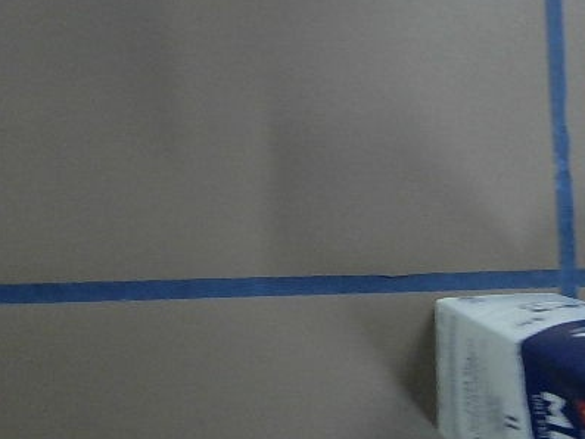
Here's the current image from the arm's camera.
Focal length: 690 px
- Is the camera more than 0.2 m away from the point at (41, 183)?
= Yes.
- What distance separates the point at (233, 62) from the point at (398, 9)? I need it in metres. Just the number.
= 0.091
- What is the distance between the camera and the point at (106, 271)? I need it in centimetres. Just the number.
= 35.1
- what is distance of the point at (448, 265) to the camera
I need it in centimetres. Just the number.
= 36.2
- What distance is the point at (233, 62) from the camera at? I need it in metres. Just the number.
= 0.351
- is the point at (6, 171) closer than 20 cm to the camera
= No.
